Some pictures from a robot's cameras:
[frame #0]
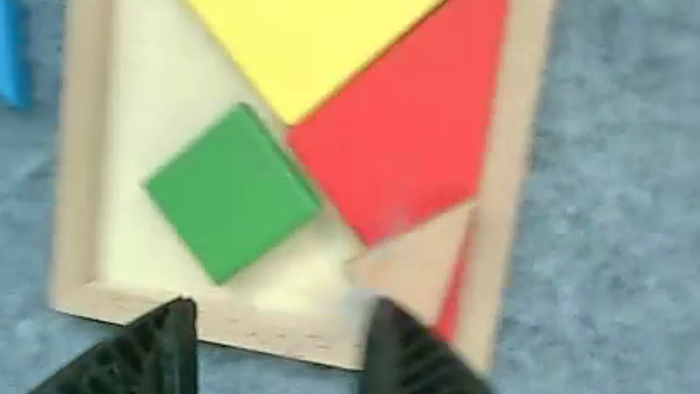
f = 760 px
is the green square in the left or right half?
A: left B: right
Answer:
A
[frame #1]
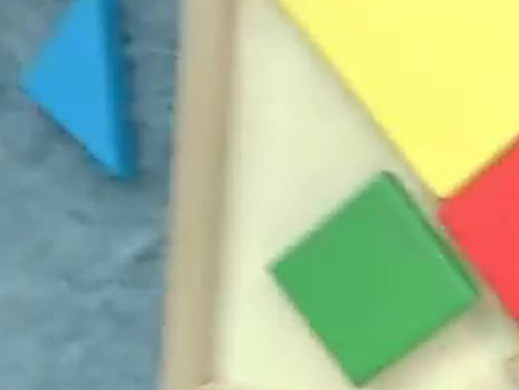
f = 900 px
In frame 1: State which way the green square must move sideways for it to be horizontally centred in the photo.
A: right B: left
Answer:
B
